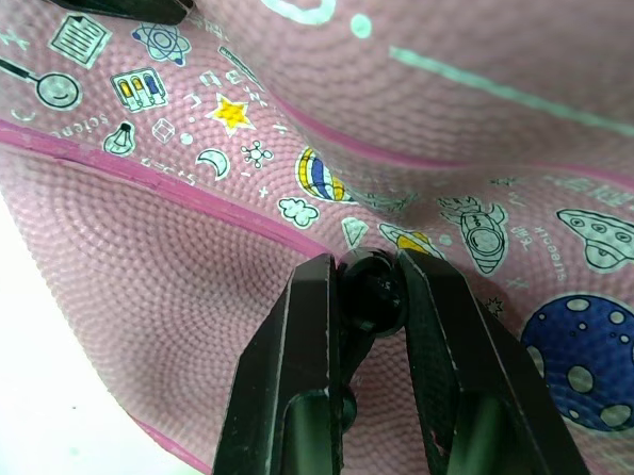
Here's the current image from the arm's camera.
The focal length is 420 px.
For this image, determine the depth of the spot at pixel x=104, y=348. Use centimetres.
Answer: 9
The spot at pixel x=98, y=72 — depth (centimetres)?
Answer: 8
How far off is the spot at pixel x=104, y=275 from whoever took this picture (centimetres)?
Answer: 9
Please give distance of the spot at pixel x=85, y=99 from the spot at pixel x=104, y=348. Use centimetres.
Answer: 5
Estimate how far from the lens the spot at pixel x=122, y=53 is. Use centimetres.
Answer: 8
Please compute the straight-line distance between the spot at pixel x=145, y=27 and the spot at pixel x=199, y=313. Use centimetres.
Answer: 6
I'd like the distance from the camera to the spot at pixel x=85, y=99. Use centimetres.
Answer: 8
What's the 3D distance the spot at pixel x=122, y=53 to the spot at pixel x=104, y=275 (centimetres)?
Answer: 5
